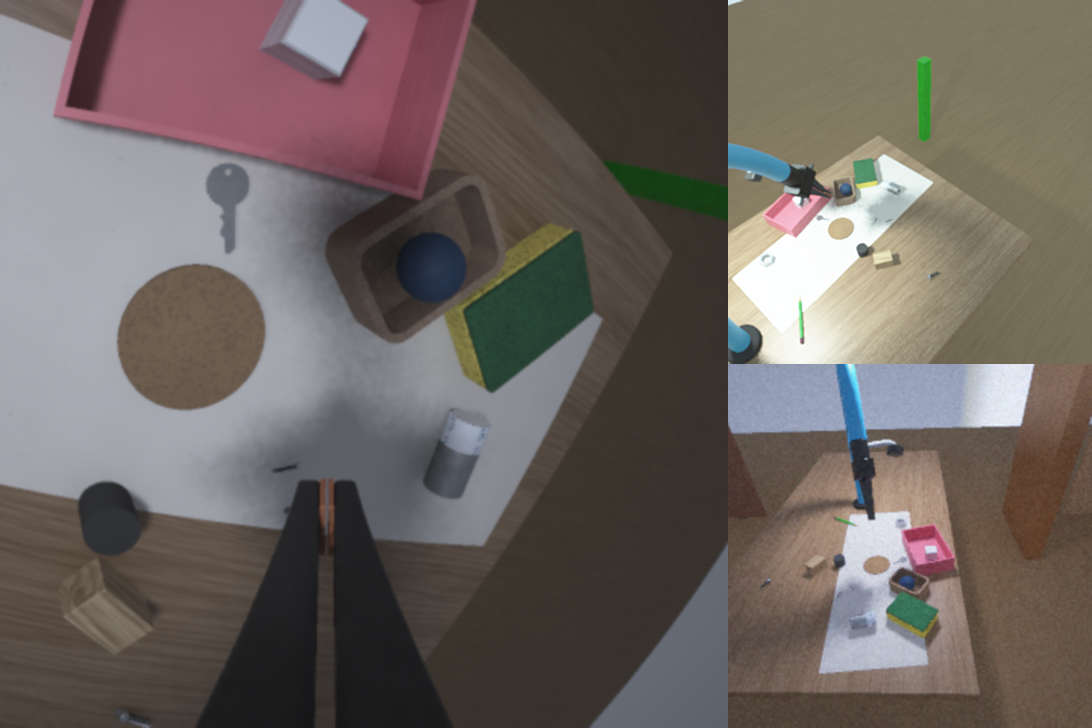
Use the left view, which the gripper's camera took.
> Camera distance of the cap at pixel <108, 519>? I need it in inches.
The depth is 11.9 inches.
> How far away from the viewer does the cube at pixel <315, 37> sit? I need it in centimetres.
The camera is 25.0 centimetres from the cube at pixel <315, 37>.
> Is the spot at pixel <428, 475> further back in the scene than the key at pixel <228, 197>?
Yes
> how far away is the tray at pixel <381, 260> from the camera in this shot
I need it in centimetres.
About 35.8 centimetres from the camera.
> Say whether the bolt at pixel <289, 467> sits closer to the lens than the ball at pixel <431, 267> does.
No
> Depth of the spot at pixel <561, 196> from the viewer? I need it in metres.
Around 0.420 metres.
